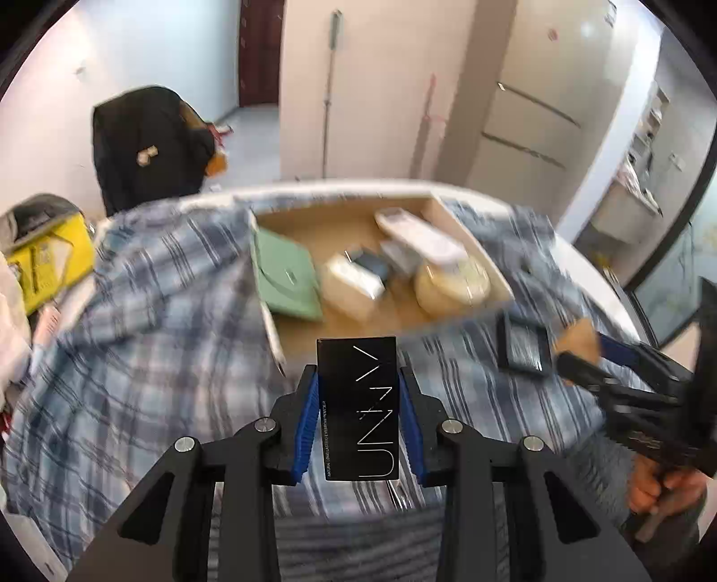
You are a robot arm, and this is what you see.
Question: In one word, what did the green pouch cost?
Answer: Unknown

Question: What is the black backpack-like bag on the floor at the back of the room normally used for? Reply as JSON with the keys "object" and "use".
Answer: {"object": "black bag", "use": "carrying and storing belongings"}

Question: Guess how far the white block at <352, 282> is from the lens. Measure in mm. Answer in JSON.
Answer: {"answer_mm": 231}

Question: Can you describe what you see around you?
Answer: I'm at a table covered with a blue and grey plaid cloth, holding a slim black box between my gripper jaws. Beyond it is an open tan box with a green pouch and several pale items inside, and a person's hand holds another black gripper on the right. Behind the table are pale walls, a dark door and a black bag on the floor.

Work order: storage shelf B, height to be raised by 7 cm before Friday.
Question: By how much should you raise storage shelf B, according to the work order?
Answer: Shelf B should be raised by 7 cm.

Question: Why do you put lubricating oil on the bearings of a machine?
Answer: Oil reduces friction between the moving parts, so they wear less and run cooler.

